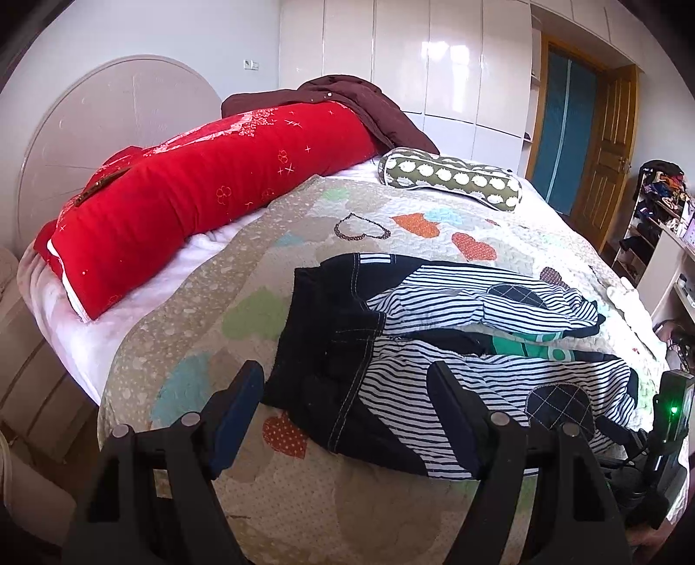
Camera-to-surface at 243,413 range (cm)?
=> The surface at 243,413 sits about 8.7 centimeters away.
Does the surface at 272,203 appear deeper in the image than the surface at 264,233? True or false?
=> true
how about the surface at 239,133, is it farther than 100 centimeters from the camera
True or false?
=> false
